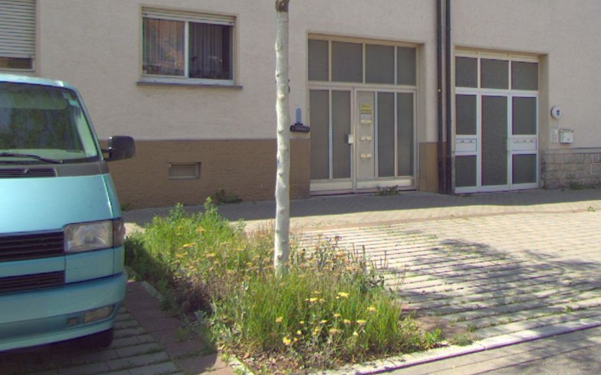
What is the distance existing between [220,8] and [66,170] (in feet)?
26.4

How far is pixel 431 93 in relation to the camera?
557 inches

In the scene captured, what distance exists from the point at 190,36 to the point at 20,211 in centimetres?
868

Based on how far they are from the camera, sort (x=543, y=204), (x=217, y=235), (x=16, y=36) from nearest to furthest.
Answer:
(x=217, y=235) → (x=16, y=36) → (x=543, y=204)

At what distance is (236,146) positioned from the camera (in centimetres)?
1195

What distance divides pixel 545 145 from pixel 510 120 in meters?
1.31

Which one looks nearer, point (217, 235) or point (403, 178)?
point (217, 235)

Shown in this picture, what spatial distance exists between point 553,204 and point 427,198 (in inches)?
97.1

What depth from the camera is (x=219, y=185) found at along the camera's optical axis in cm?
1183

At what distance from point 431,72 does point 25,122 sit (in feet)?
34.3

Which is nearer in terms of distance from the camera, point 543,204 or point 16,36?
point 16,36

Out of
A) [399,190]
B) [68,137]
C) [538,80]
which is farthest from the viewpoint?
[538,80]

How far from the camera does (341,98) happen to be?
524 inches

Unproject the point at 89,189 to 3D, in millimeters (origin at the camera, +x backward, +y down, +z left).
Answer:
(-4181, 10, 1348)

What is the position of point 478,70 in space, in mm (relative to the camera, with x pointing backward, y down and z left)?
(-15328, -2743, -4331)

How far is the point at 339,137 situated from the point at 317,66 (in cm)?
151

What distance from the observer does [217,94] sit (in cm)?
1175

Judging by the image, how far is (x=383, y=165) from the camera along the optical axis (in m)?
14.0

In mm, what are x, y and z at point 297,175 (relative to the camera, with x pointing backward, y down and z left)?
(-12598, -240, 50)

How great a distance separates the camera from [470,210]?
11186 mm

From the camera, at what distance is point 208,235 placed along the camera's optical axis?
6706mm

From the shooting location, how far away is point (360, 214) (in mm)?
10519
